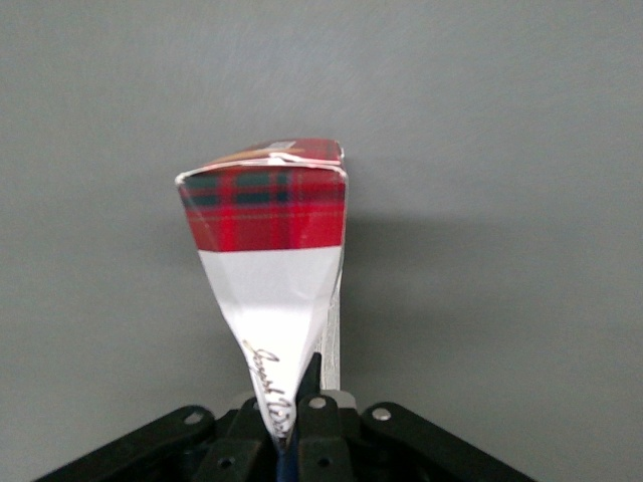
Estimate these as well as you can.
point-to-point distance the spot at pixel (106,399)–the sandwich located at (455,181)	Not found.
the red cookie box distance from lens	11 centimeters.
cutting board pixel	Not in frame.
